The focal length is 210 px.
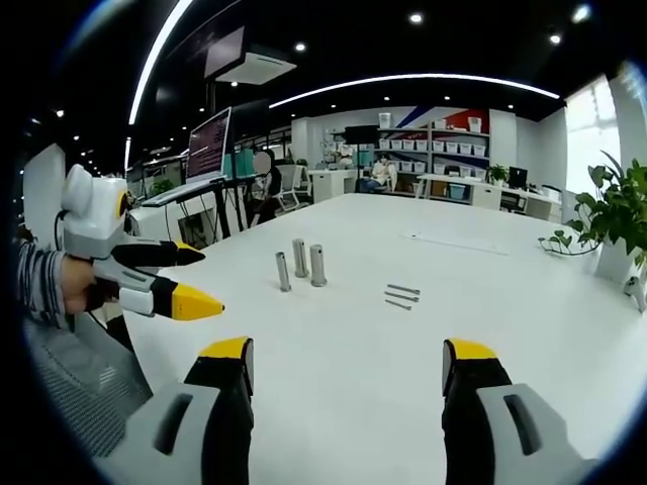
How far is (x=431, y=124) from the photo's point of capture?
4.224 metres

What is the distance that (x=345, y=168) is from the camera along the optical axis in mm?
4481

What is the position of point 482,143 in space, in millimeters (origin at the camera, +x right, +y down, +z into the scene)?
(3426, -2422, 3734)

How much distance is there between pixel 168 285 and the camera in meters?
0.137

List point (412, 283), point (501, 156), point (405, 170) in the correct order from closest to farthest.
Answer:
1. point (412, 283)
2. point (501, 156)
3. point (405, 170)

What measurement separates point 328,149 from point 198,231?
4.731m

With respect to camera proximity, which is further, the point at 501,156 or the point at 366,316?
the point at 501,156

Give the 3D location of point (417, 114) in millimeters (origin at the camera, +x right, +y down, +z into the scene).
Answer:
(2090, -3450, 4524)

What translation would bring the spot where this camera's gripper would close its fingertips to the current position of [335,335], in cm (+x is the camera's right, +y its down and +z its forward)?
(-0.6, 4.2, 11.1)

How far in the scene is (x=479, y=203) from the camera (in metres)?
2.286

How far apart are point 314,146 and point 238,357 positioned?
21.582ft

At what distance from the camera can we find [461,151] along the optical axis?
4042mm

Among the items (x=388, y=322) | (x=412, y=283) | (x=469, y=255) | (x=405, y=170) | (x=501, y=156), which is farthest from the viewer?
(x=405, y=170)

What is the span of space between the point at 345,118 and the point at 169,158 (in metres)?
4.974

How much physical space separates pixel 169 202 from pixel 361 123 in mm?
5920

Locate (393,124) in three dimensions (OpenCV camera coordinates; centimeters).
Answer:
(151.0, -324.0, 487.2)

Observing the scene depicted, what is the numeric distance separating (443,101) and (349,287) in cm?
588.7

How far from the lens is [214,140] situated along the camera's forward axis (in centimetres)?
59.1

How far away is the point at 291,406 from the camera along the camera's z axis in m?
0.149

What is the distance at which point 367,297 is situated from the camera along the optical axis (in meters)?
0.305

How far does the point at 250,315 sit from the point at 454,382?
10.23 inches

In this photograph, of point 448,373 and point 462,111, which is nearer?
point 448,373

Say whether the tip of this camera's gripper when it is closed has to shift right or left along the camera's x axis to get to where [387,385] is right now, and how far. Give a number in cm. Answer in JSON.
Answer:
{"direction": "right", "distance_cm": 4.4}

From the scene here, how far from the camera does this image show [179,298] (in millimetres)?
136

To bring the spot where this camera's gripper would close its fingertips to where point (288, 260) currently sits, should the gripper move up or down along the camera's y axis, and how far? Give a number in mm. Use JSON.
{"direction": "up", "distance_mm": 35}

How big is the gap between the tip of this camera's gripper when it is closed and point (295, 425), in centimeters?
9.7

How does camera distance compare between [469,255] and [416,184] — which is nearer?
[469,255]
